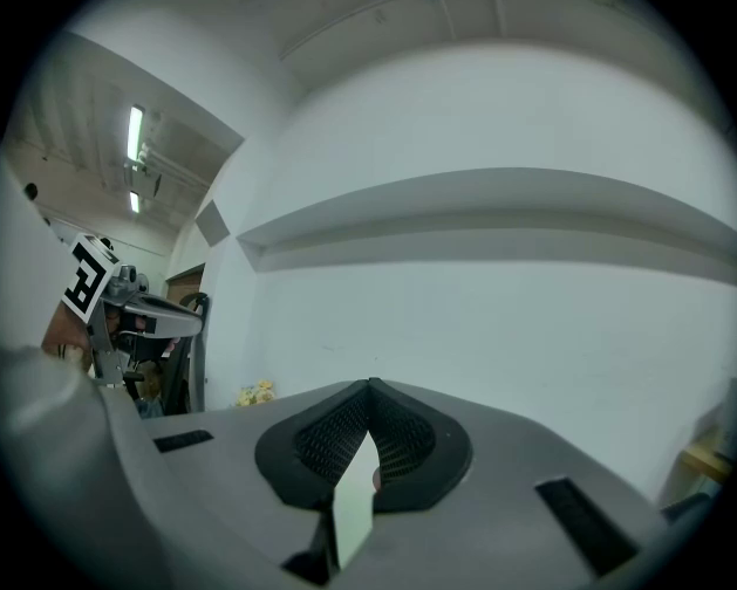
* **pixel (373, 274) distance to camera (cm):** 53
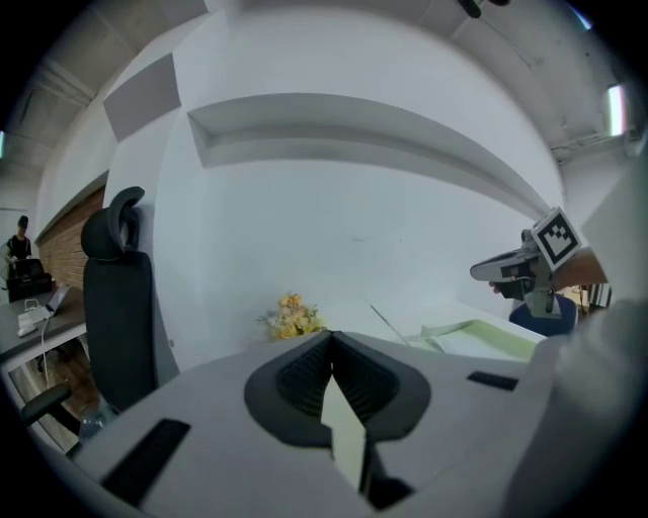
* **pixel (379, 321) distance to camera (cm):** 56
